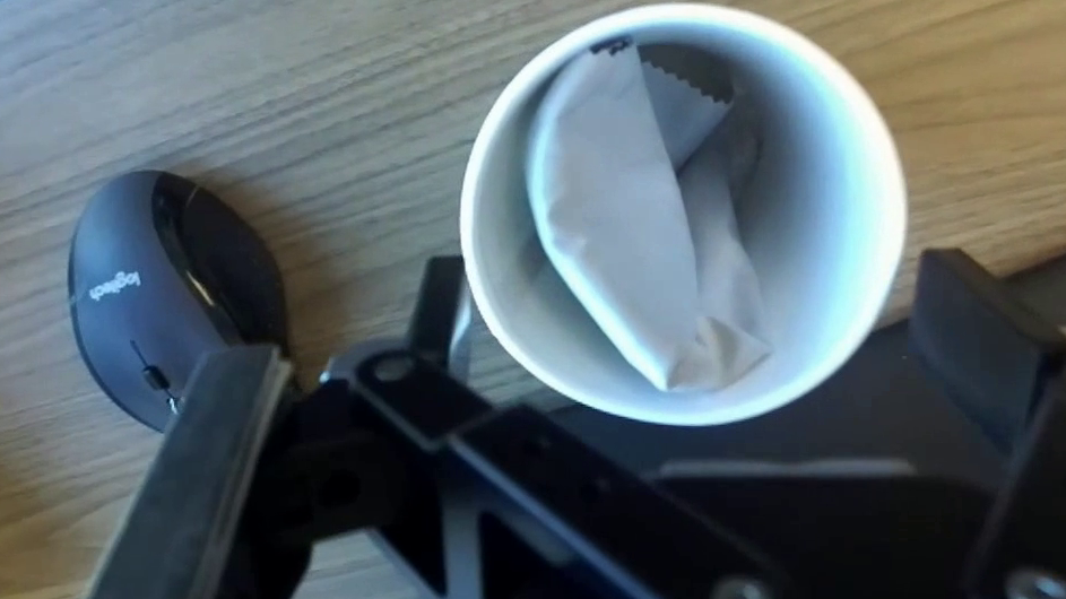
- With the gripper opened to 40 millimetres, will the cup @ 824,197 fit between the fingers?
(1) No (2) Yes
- 1
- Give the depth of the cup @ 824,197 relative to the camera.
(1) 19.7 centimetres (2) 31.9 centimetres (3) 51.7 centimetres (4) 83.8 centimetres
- 1
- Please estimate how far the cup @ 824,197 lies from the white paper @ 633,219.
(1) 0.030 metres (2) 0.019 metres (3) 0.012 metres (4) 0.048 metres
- 4
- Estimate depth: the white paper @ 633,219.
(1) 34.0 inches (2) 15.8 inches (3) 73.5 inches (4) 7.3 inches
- 4
